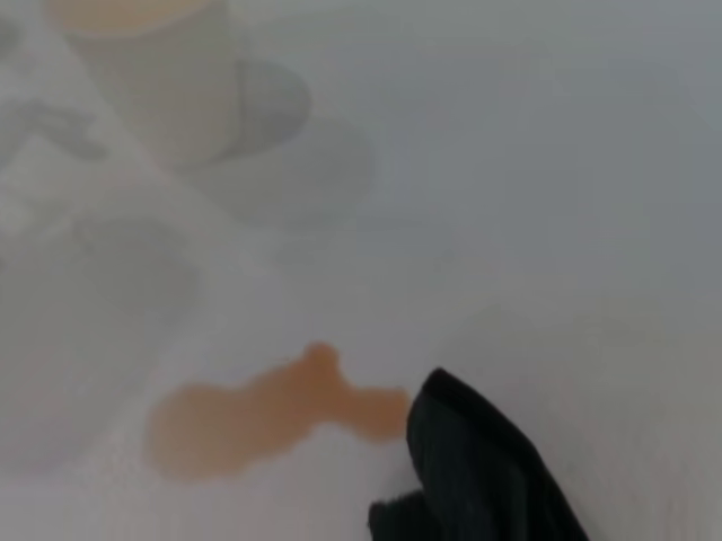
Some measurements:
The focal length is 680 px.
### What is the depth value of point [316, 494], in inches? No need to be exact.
It's roughly 9 inches from the lens.

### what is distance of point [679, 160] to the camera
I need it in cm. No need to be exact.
It's roughly 32 centimeters from the lens.

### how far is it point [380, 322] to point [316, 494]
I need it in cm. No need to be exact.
Approximately 7 centimeters.

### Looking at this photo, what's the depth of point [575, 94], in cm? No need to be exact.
Looks like 35 centimeters.

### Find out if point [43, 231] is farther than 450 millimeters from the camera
Nope

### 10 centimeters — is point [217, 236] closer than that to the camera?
Nope

